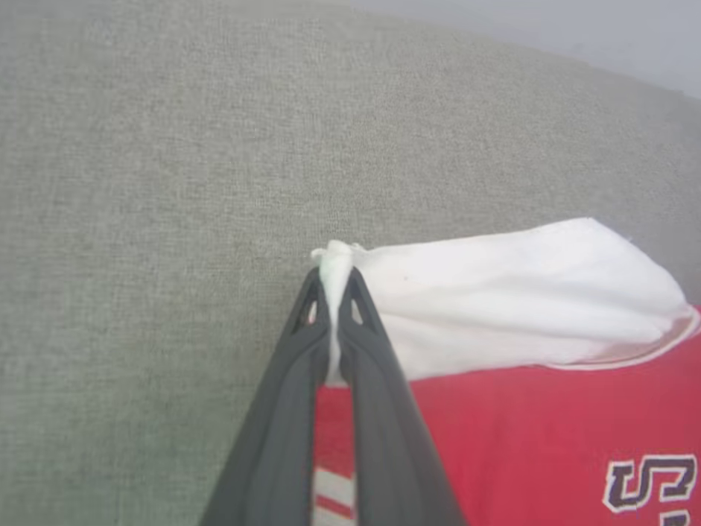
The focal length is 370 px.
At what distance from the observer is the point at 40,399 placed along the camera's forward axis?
0.134 m

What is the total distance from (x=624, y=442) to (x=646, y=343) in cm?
6.0

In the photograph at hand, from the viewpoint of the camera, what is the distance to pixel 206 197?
0.588 feet

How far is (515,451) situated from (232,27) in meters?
0.294

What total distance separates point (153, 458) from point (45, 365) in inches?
2.17

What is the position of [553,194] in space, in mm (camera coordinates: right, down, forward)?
(135, -46, 243)

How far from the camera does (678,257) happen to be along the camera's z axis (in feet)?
0.840

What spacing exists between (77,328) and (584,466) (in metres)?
0.240

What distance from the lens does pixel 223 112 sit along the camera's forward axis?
20.1 cm

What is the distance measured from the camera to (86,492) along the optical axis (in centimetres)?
12.8

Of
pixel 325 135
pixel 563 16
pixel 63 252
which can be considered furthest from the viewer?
pixel 563 16

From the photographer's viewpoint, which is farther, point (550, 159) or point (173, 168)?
point (550, 159)

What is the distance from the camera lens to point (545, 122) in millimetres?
271

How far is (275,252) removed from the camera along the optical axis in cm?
17.8

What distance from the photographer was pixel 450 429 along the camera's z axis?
0.167m

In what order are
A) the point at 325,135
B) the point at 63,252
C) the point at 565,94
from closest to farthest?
the point at 63,252 < the point at 325,135 < the point at 565,94

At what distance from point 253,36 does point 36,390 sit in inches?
8.92

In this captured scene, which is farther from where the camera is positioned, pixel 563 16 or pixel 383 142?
pixel 563 16

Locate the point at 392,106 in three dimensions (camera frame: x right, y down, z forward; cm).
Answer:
(2.7, -10.3, 23.6)

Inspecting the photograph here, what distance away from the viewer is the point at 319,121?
0.706ft

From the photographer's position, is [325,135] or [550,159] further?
[550,159]

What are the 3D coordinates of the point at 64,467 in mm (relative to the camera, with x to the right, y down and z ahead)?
(-103, 74, 129)

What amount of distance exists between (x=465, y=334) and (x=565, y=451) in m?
0.078
